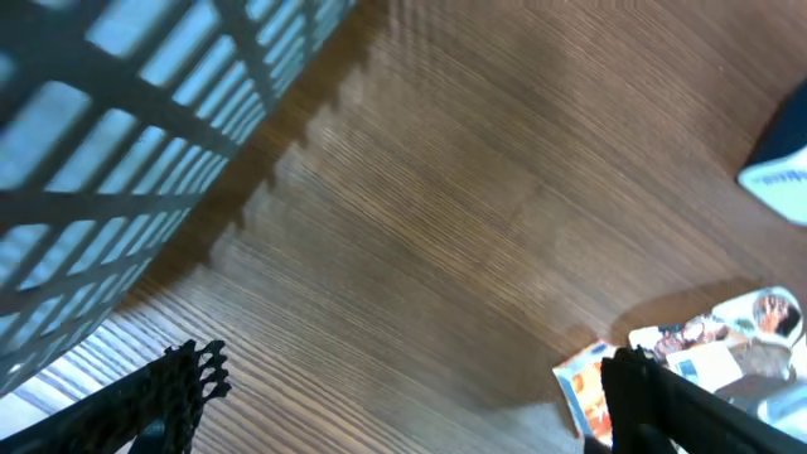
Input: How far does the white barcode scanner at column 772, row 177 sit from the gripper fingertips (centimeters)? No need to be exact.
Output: Approximately 39 cm.
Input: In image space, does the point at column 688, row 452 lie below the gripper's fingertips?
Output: Yes.
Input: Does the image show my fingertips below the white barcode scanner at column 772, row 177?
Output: Yes.
